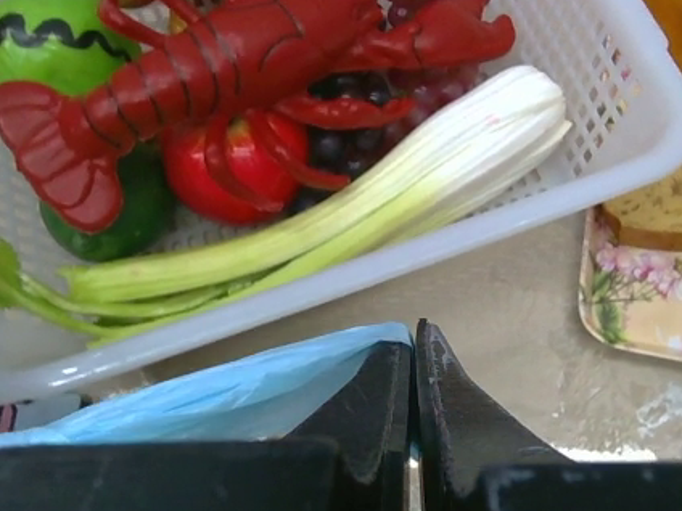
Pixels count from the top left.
Question: What's the distance from my viewpoint to the white slatted plastic basket at column 650, row 108 in centimetres? Reply in plain English.
Answer: The white slatted plastic basket at column 650, row 108 sits about 28.4 cm away.

Question: Estimate the distance between the camera and the red toy lobster at column 248, row 44. Measure in centimetres. Reply in plain English.
Answer: I'd estimate 30.0 cm.

Question: what depth is the spot at column 229, row 21 at
Measure in centimetres. Reply in plain English.
Answer: The depth is 30.1 cm.

Question: How far do you reckon the spot at column 464, row 32 is from the red toy lobster at column 248, row 44 in centimetres? Reply in plain English.
Answer: Best guess: 12.8 cm.

Question: Compute the depth of the spot at column 456, row 203 in camera coordinates. Measure in centimetres. Reply in plain English.
Answer: It's roughly 34.6 cm from the lens.

Question: Tell me how far into the scene the spot at column 669, row 416 sits, measured from the camera. Measure in centimetres. Reply in plain English.
Answer: That's 31.5 cm.

